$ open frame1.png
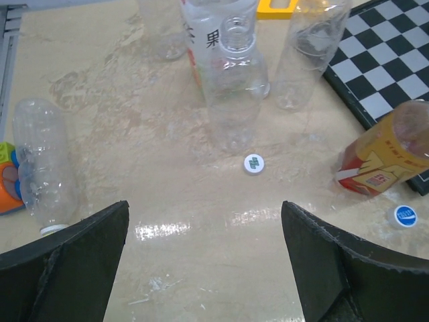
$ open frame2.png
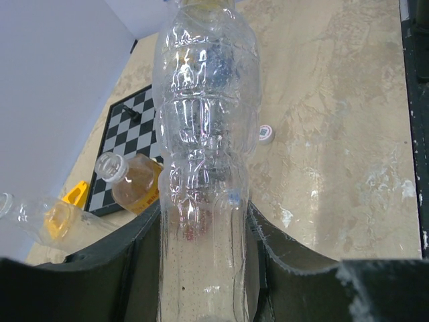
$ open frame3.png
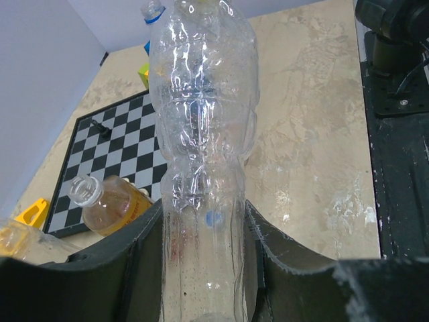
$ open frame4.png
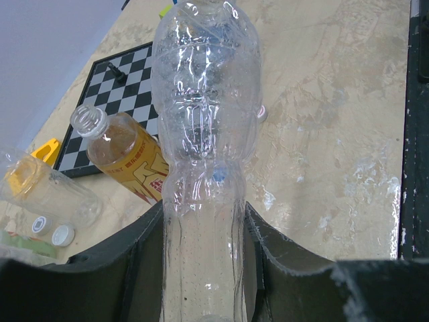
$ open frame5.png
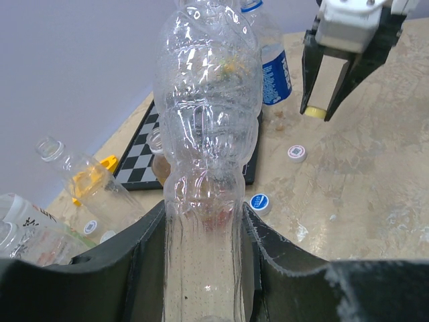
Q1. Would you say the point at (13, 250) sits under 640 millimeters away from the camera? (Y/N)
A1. Y.

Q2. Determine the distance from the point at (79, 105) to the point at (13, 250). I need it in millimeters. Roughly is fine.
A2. Around 488 millimeters, point to point.

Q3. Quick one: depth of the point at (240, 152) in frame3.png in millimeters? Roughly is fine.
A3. That's 116 millimeters.

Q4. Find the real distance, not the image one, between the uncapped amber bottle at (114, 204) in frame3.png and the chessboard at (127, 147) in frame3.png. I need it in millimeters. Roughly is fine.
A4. Roughly 265 millimeters in a straight line.

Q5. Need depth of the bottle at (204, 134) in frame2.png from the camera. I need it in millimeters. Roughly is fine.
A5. About 109 millimeters.

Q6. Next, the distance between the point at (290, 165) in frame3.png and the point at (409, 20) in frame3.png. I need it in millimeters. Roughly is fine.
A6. I get 227 millimeters.

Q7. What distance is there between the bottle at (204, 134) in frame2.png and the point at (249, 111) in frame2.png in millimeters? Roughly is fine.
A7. My estimate is 29 millimeters.

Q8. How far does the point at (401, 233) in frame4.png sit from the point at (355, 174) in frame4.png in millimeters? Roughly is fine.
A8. About 78 millimeters, straight-line.

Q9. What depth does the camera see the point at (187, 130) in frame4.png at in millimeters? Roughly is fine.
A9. Close to 104 millimeters.

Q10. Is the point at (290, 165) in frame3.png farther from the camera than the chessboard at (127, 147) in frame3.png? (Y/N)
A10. N.

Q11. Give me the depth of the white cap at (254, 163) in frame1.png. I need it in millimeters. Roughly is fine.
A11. The camera is 374 millimeters from the white cap at (254, 163) in frame1.png.

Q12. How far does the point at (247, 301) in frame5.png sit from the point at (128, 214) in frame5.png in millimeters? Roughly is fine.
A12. Roughly 385 millimeters.

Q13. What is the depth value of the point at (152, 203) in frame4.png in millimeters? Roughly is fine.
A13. Estimated at 340 millimeters.

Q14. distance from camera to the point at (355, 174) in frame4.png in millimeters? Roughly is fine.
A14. The point at (355, 174) in frame4.png sits about 308 millimeters away.

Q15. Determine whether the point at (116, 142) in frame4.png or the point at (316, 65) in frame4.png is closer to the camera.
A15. The point at (116, 142) in frame4.png, by the look of it.

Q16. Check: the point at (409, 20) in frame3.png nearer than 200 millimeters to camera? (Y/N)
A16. N.

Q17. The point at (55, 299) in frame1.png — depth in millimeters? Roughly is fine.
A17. Maybe 80 millimeters.

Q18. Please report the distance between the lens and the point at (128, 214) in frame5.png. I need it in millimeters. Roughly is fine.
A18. The point at (128, 214) in frame5.png sits about 438 millimeters away.

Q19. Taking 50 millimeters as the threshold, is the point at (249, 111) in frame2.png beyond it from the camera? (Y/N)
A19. Y.

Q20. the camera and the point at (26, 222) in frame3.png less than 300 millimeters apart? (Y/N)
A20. N.

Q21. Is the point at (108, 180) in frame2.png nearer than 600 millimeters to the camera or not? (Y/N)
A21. Y.

